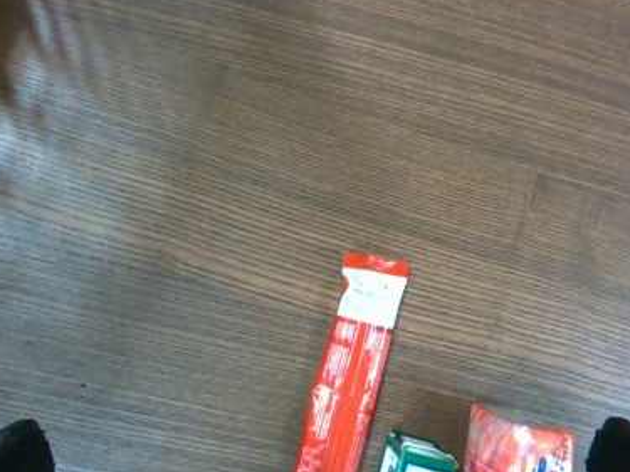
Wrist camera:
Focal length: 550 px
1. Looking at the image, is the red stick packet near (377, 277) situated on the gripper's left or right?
right
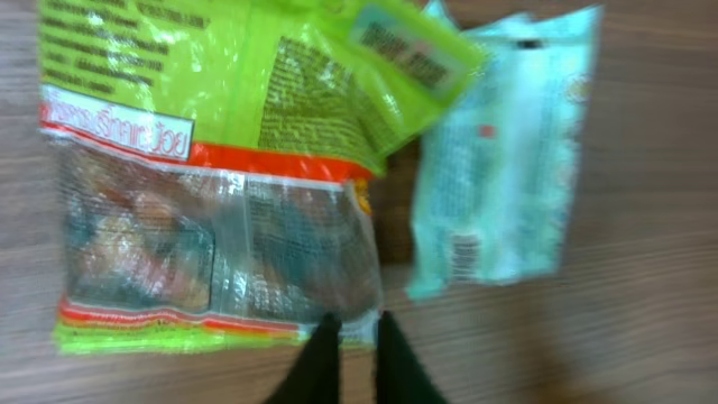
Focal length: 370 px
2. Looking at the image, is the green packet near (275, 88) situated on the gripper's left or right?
left
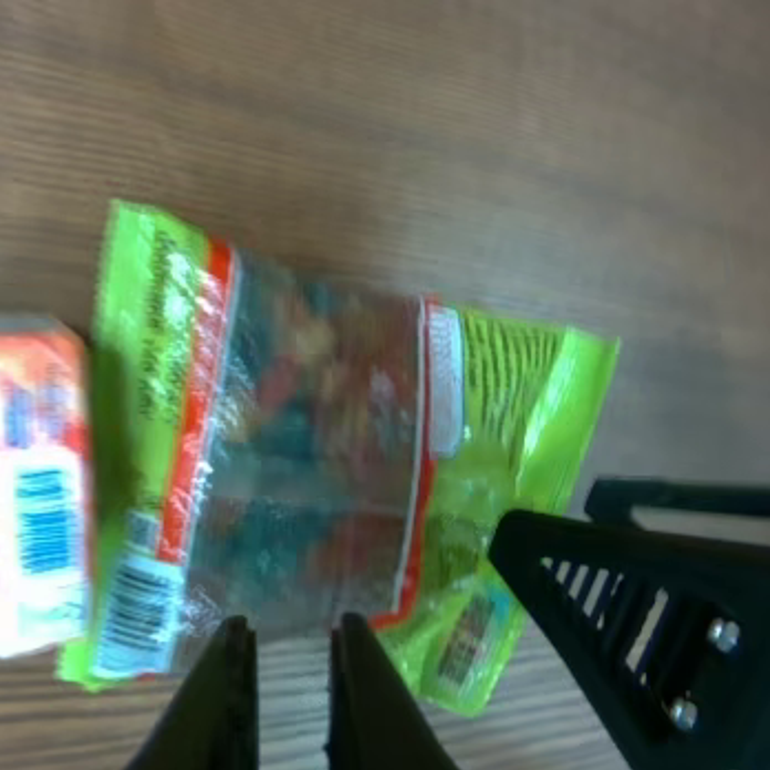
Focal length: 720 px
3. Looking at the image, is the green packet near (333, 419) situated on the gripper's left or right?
right
